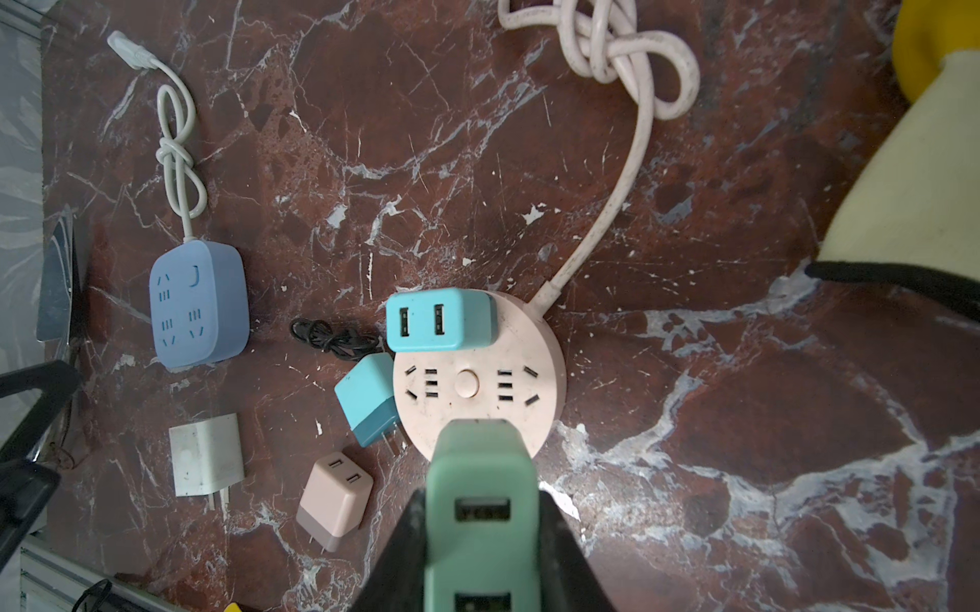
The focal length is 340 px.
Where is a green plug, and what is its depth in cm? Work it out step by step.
Position in the image: (481, 485)
Endpoints: (425, 515), (539, 515)
Apparent size = 539 - 425 = 114 px
Actual size: about 2.6 cm
Distance = focal length * actual size / apparent size = 340 * 2.6 / 114 = 7.8 cm
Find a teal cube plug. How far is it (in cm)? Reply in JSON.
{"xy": [365, 389], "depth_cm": 22.6}
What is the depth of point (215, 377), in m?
0.33
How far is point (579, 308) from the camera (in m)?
0.20
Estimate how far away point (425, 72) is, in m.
0.24
